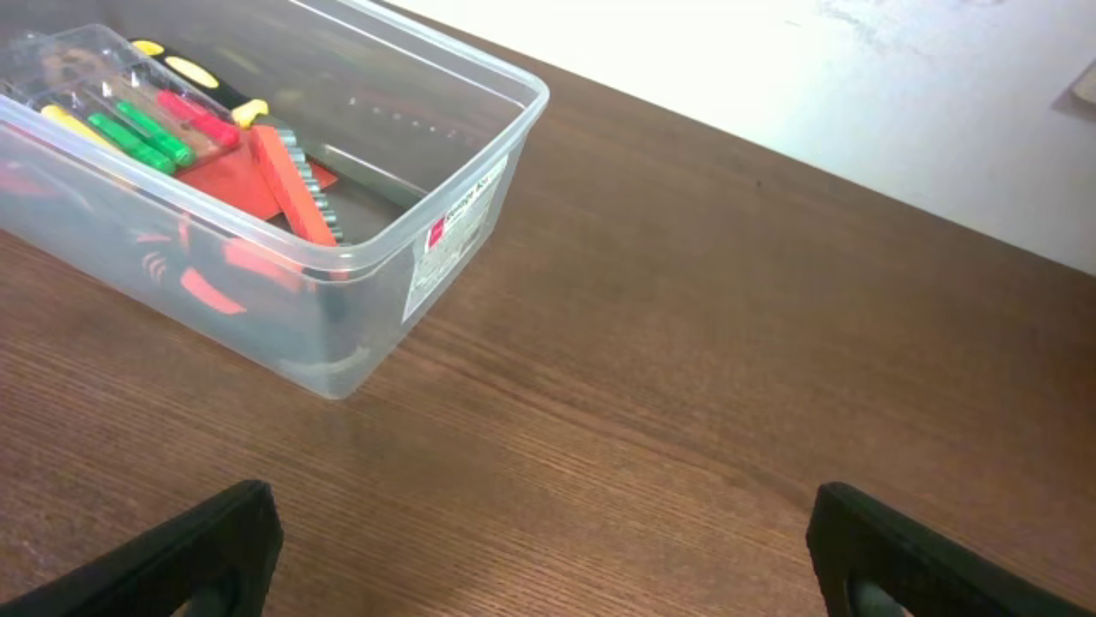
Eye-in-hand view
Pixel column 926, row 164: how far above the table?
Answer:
It's 4.1 cm up.
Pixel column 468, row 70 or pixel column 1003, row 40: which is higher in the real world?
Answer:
It's pixel column 1003, row 40.
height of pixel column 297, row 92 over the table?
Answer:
It's 2.6 cm up.
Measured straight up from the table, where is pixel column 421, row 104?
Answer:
Its height is 5.9 cm.
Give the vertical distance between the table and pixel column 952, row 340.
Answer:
Its height is 0.0 cm.
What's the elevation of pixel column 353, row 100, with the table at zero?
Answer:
Its height is 3.9 cm.
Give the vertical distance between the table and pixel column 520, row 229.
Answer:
It's 0.0 cm up.
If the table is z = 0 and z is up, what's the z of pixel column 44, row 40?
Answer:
Its height is 2.8 cm.
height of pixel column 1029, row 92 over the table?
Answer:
It's 13.0 cm up.
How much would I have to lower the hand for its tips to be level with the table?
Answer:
The drop is 13.6 cm.
